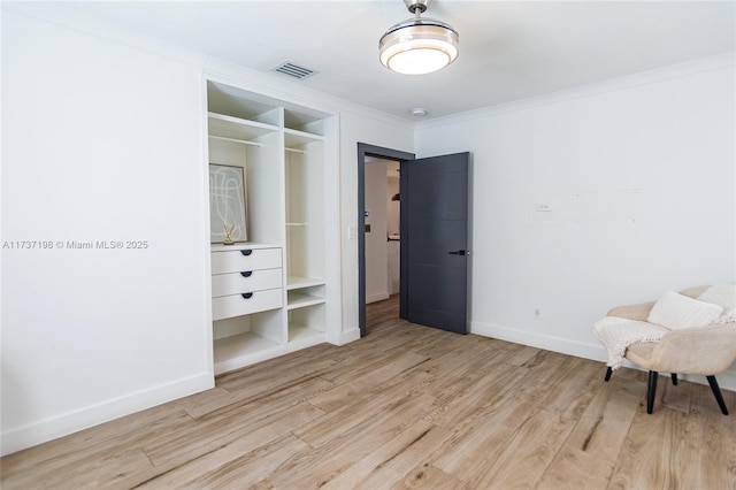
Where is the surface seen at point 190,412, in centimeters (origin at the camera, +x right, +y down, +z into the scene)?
(-121, 114, 257)

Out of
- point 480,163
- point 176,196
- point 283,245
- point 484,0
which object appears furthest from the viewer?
point 480,163

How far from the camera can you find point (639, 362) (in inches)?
99.2

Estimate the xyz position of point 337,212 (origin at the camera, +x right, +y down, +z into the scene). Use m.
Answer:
(-0.31, -0.34, 3.87)

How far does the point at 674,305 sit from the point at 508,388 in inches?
52.5

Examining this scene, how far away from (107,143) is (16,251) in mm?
804

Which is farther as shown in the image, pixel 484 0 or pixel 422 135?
pixel 422 135

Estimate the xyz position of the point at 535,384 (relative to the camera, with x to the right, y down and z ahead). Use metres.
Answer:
(1.33, 1.11, 3.00)

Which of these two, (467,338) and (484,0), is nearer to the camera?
(484,0)

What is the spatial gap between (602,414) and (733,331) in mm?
946

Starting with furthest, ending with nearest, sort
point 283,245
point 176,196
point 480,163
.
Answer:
point 480,163, point 283,245, point 176,196

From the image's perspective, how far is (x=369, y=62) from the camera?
9.55ft

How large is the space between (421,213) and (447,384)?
7.12 feet

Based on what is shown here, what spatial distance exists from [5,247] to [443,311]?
12.5 ft

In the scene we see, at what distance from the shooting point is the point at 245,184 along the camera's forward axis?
3963 millimetres

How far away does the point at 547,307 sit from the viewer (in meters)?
3.79

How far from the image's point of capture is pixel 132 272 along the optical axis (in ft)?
8.27

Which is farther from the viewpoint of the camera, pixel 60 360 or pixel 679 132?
pixel 679 132

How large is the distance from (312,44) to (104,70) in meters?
1.33

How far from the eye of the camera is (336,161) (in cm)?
383

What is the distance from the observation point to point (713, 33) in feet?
8.15

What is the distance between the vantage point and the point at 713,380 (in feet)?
8.13

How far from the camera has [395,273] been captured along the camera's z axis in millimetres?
6789
